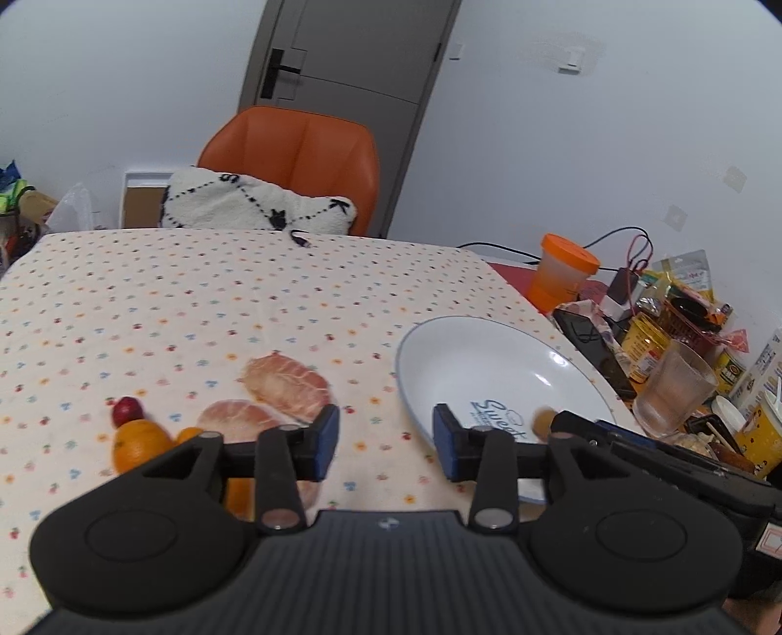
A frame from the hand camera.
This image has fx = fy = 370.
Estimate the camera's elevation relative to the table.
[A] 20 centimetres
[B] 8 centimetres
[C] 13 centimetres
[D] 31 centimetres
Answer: [A] 20 centimetres
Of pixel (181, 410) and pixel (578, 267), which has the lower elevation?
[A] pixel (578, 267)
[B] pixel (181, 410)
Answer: [B] pixel (181, 410)
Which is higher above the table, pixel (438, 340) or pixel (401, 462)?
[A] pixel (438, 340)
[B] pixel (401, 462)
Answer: [A] pixel (438, 340)
